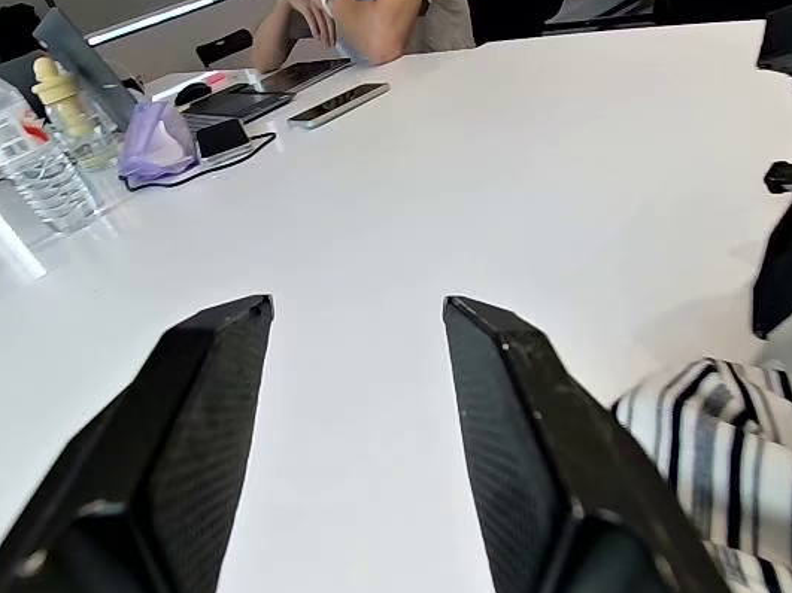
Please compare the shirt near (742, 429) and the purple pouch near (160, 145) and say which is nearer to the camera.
the shirt
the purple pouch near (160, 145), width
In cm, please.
11.1cm
